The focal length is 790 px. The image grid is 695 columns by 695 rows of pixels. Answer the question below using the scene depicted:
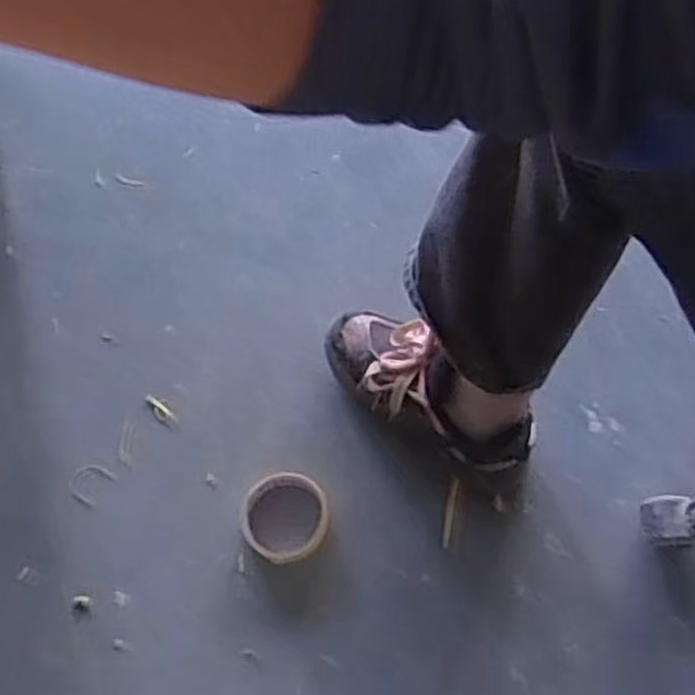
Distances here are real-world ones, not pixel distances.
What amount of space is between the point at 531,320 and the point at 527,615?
315mm

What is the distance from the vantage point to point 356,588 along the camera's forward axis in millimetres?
809

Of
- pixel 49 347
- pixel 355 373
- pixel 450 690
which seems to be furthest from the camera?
pixel 49 347

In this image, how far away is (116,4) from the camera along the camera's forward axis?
226mm

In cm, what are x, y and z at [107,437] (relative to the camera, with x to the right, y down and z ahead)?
(-26.5, 9.9, 89.3)

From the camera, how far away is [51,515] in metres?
0.856

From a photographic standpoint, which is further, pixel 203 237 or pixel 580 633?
pixel 203 237

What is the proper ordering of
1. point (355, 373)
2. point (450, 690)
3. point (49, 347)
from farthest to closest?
point (49, 347), point (355, 373), point (450, 690)

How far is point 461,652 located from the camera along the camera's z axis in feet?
2.545

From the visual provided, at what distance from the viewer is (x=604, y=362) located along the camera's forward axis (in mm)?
904

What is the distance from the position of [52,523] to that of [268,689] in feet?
0.934

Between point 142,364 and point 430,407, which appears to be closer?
point 430,407

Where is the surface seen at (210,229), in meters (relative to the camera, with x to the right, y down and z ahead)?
(-0.173, -0.149, 0.998)

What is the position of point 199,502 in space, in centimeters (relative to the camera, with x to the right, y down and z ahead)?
(-15.6, 16.3, 85.1)

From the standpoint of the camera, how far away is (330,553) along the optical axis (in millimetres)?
825

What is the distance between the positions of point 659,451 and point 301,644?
42.7 cm

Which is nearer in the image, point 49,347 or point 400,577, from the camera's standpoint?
point 400,577

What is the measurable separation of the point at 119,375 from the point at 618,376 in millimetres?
571

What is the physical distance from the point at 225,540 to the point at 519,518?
30.5 centimetres

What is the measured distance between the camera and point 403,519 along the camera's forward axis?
2.721ft

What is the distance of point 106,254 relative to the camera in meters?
0.984

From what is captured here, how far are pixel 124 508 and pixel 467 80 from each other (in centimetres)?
68.6

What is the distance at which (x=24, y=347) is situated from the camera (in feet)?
3.063
